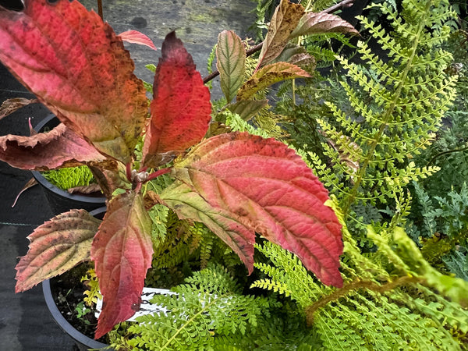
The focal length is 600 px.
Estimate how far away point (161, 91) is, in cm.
35.7
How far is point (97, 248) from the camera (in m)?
0.380
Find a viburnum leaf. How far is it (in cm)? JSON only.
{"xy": [260, 198], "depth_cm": 36.0}
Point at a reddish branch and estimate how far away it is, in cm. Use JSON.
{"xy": [356, 287], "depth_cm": 38.7}
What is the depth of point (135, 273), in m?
0.388
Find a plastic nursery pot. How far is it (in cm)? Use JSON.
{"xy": [59, 194], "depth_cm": 64.1}
